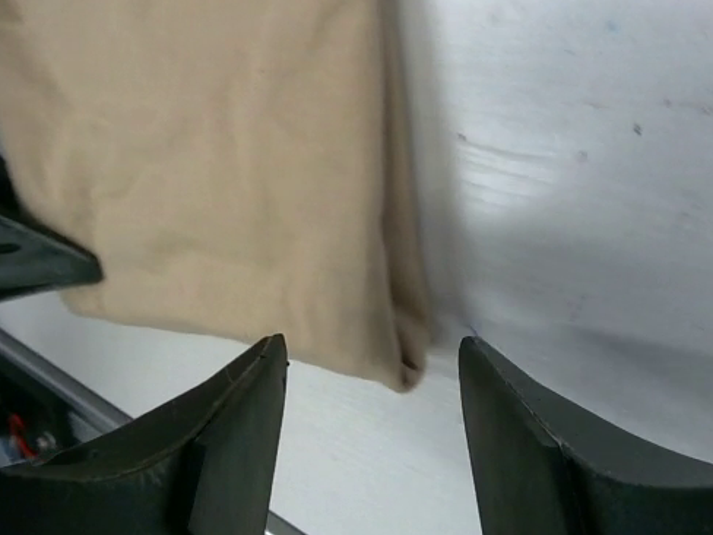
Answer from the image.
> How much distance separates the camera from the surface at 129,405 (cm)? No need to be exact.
35 cm, roughly.
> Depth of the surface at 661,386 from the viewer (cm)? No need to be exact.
I'd estimate 15 cm.
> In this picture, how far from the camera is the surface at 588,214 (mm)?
That's 147 mm.
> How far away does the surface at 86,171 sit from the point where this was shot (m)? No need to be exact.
Depth: 0.27 m.
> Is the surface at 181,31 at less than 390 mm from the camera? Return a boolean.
True
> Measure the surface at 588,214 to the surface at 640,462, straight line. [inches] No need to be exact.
Approximately 4 in.
